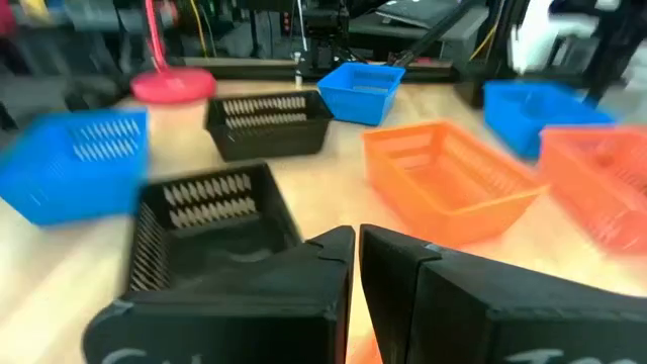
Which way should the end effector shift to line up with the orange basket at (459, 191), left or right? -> Right
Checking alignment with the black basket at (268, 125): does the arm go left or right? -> Left
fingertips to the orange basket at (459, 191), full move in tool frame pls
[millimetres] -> Right by 141 mm / down by 79 mm / forward by 253 mm
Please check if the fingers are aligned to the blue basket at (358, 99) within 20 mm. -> No
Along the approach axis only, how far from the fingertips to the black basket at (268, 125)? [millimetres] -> About 303 mm
